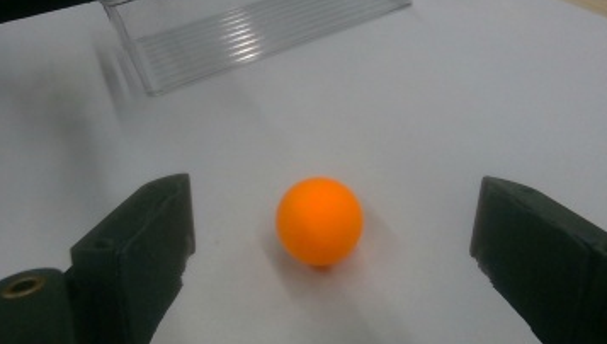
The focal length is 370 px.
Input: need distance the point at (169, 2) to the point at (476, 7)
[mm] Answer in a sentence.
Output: The 3D distance between the point at (169, 2) and the point at (476, 7) comes to 265 mm.
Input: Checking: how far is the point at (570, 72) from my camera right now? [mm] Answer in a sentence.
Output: The point at (570, 72) sits 266 mm from the camera.
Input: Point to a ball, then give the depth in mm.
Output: (320, 220), 157 mm
